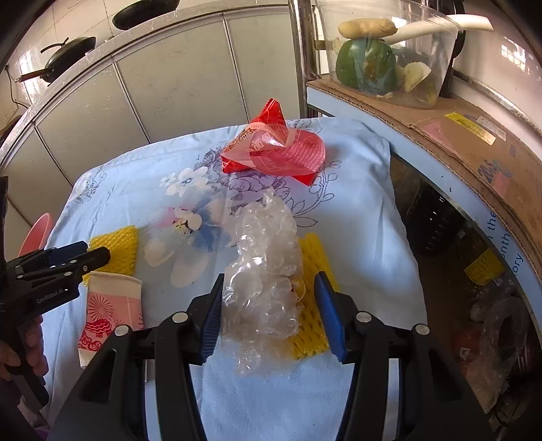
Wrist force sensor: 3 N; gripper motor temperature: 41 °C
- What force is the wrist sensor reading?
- 3 N
- Camera-wise, the surface at (262, 137) or the point at (112, 312), which is closer?
- The point at (112, 312), it seems.
- Camera distance of the surface at (267, 53)?
- I'd say 59.2 cm.
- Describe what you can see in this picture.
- Black gripper fingers reach over a table, with a crumpled clear plastic item and a yellow sponge-like item between them. A red crumpled wrapper, another yellow item and a red and white packet lie nearby. Pans and a clear container holding vegetable-like items are in the background, and another black gripper is at the left.
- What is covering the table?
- A light blue cloth with a floral pattern.
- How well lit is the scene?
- Brightly and fairly evenly lit.
